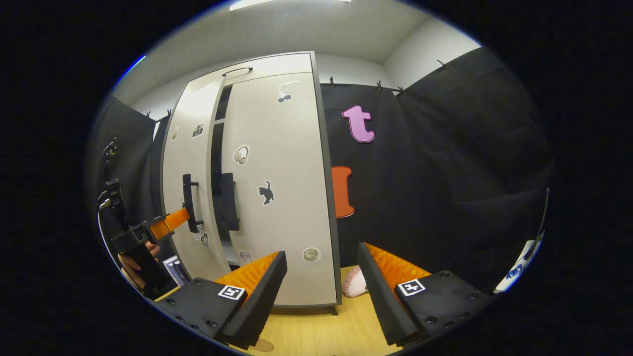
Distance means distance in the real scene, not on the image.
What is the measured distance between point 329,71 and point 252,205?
1707 millimetres

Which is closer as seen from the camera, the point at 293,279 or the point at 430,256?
the point at 293,279

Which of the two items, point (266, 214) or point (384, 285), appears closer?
point (384, 285)

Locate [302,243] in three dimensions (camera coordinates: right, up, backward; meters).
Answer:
(-0.034, -0.165, -0.348)

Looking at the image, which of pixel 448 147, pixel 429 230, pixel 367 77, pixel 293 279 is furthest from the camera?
pixel 367 77

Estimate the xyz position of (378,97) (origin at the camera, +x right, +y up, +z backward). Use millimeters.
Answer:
(444, 702, -935)

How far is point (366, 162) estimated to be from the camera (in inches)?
35.82

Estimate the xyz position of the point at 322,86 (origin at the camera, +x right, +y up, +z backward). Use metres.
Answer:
(0.037, 0.779, -0.947)

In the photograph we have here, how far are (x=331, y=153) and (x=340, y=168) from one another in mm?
116

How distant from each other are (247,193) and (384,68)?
91.59 inches

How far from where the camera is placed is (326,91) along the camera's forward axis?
0.943 meters

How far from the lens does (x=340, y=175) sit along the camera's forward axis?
91.5 centimetres

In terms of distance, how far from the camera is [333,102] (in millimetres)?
934

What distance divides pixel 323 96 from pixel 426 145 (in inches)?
29.86

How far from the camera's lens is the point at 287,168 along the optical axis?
1.157ft

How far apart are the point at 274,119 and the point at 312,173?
0.180 meters

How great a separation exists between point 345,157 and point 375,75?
53.47 inches

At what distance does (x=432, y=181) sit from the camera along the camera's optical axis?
2.459 ft

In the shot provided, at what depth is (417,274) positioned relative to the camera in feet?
0.236

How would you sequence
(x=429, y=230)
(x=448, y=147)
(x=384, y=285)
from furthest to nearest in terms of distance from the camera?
(x=429, y=230) → (x=448, y=147) → (x=384, y=285)

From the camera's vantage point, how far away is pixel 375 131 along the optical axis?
0.917 meters

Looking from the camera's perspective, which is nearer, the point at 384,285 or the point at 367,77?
the point at 384,285

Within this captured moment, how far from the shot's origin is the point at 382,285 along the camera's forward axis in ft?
0.235
